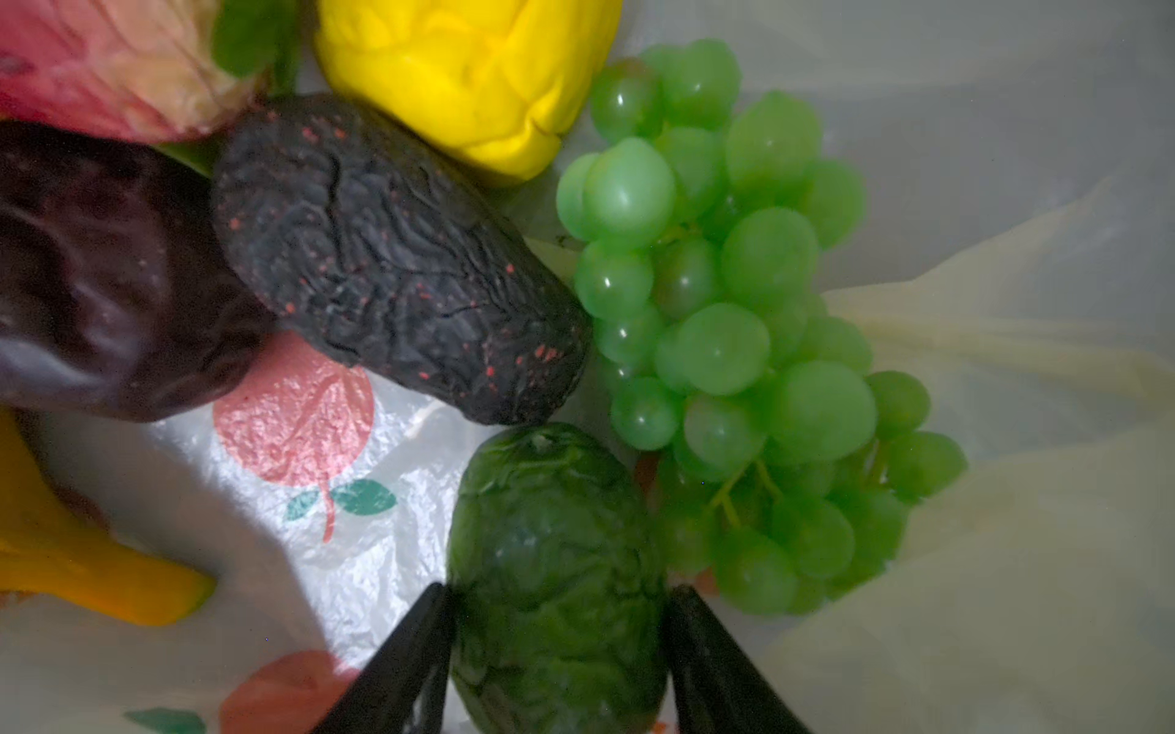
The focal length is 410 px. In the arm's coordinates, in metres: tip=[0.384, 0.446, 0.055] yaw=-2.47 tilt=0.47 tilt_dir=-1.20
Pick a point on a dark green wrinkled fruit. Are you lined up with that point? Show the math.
Dark green wrinkled fruit: pixel (552, 528)
Spot straight below the gripper: (558, 601)
Offset right in the picture ≈ -0.003 m
Offset up in the picture ≈ 0.019 m
Picture right, in the arm's axes = (cos(yaw), sin(yaw)) = (cos(-2.47), sin(-2.47)) = (-0.783, -0.622)
Picture up, in the arm's axes = (-sin(yaw), cos(yaw)) = (0.622, -0.783)
Move = offset right × picture right + offset up × picture up = -0.003 × (-0.783, -0.622) + 0.019 × (0.622, -0.783) = (0.014, -0.013) m
Target = tip + move = (0.384, 0.446) + (0.014, -0.013) = (0.398, 0.433) m
Distance to move = √(0.014² + (-0.013)²) = 0.019 m
Lined up (within 0.02 m)? 0.019 < 0.02, so yes
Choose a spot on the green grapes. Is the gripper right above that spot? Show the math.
Green grapes: pixel (732, 318)
Spot straight below the gripper: (558, 601)
Offset right in the picture ≈ 0.033 m
Offset up in the picture ≈ 0.059 m
Picture right, in the arm's axes = (cos(yaw), sin(yaw)) = (cos(-2.47), sin(-2.47)) = (-0.783, -0.622)
Picture up, in the arm's axes = (-sin(yaw), cos(yaw)) = (0.622, -0.783)
Move = offset right × picture right + offset up × picture up = 0.033 × (-0.783, -0.622) + 0.059 × (0.622, -0.783) = (0.011, -0.067) m
Target = tip + move = (0.384, 0.446) + (0.011, -0.067) = (0.395, 0.379) m
Distance to move = √(0.011² + (-0.067)²) = 0.068 m
Lined up (within 0.02 m)? 0.068 ≥ 0.02, so no
